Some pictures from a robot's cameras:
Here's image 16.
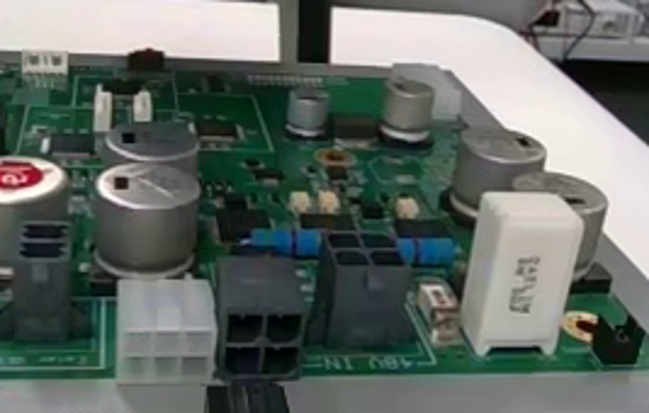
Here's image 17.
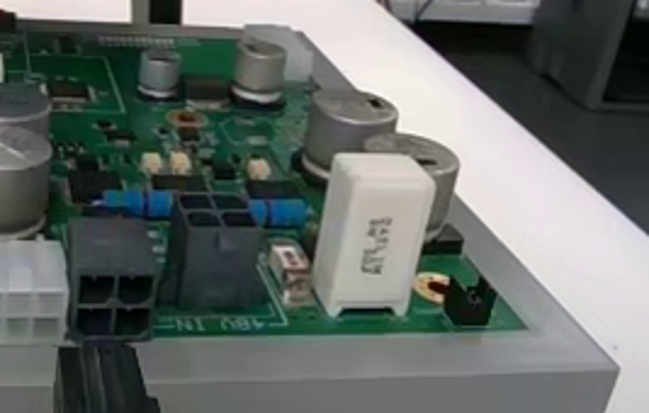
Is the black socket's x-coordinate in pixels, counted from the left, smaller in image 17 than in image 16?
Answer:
yes
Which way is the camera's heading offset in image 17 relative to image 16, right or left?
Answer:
right
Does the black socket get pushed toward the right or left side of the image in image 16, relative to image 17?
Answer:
right
